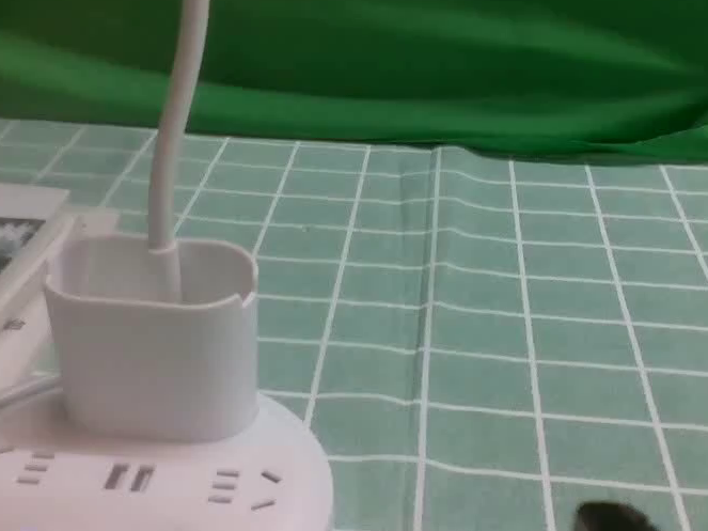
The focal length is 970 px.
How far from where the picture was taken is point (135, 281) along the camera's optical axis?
1.081 ft

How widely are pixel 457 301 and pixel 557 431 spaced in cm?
10.1

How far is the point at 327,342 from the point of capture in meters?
0.437

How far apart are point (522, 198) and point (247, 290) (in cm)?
28.7

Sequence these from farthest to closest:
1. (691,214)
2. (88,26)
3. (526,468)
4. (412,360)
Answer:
(88,26), (691,214), (412,360), (526,468)

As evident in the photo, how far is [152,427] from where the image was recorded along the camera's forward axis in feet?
1.095

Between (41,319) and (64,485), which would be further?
(41,319)

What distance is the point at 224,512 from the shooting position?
1.005 feet

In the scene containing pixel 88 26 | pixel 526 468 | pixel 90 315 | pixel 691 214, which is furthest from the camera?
pixel 88 26

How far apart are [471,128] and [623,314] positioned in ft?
0.696

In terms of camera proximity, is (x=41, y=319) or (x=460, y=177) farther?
(x=460, y=177)

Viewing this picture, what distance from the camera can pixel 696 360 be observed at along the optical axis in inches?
17.10

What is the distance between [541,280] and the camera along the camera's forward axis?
1.606ft

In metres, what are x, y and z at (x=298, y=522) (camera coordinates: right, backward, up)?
(-0.018, -0.305, -0.082)

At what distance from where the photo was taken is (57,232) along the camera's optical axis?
45.5 cm

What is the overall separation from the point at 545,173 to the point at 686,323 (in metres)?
0.170

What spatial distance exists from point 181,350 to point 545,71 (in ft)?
1.304

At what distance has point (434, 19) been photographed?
24.65 inches

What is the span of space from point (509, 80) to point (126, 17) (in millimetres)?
252

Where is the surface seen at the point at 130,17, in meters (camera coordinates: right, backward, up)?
(-0.144, -0.638, 0.159)

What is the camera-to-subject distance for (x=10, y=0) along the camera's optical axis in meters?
0.636

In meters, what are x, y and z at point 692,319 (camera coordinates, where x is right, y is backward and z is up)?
(0.162, -0.463, -0.026)

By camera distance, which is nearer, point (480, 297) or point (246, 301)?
point (246, 301)
